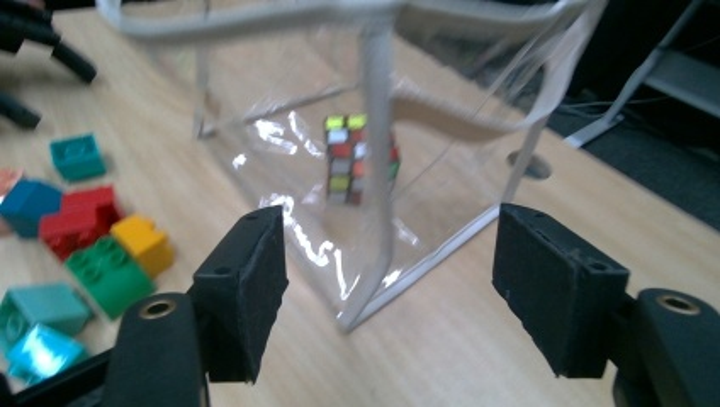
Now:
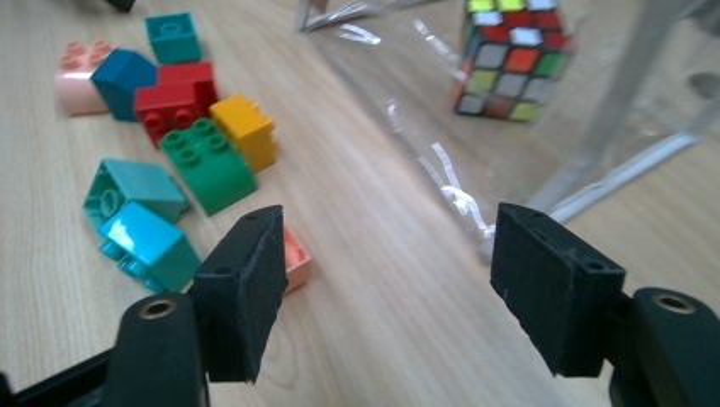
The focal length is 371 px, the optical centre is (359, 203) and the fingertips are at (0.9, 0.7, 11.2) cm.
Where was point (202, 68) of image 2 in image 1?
[104, 191]
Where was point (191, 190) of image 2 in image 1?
[94, 300]
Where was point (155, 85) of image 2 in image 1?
[59, 211]
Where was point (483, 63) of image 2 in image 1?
[337, 170]
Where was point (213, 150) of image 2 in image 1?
[113, 265]
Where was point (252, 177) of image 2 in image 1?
[150, 282]
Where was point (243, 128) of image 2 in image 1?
[140, 245]
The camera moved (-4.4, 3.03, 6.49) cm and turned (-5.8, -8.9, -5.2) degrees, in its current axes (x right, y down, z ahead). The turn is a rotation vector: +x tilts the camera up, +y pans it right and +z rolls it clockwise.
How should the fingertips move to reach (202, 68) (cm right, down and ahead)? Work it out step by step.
Match in image 1: (104, 191)
Lens distortion: small
Corrected for the turn = (104, 191) rotated by (5.8, 8.9, 5.2) degrees = (183, 137)
Shift in y = 137 - 68 = 69 px
Pixels from centre = 137 - 203 = -66 px
Depth = (focal length · move down - pixels from centre · move ahead) / shift = (371 · 3.03 - (-66) · 6.49) / 69 = (1124.13 - (-428.34)) / 69 = 1552.47 / 69 = 22.5 cm
Right of the camera = (x - centre x) · depth / focal length = (202 - 359) · 22.5 / 371 = -9.5 cm
Down from the camera = (y - centre y) · depth / focal length = (68 - 203) · 22.5 / 371 = -8.2 cm
From the fingertips = (right, down, depth) - fingertips = (-9.5, -8.2, 22.5) - (0.9, 0.7, 11.2) = (-10.4, -8.9, 11.3) cm
Between the fingers? no
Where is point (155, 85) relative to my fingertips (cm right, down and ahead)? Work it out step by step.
Match in image 1: (59, 211)
Lens distortion: small
Corrected for the turn = (59, 211) rotated by (5.8, 8.9, 5.2) degrees = (145, 152)
Shift in y = 152 - 85 = 67 px
Pixels from centre = 152 - 203 = -51 px
Depth = (focal length · move down - pixels from centre · move ahead) / shift = (371 · 3.03 - (-51) · 6.49) / 67 = (1124.13 - (-330.99)) / 67 = 1455.12 / 67 = 21.7 cm
Right of the camera ≈ -12.1 cm
Down from the camera ≈ -7.0 cm
From the fingertips = (right, down, depth) - fingertips = (-12.1, -7.0, 21.7) - (0.9, 0.7, 11.2) = (-13.0, -7.7, 10.5) cm
Between the fingers? no
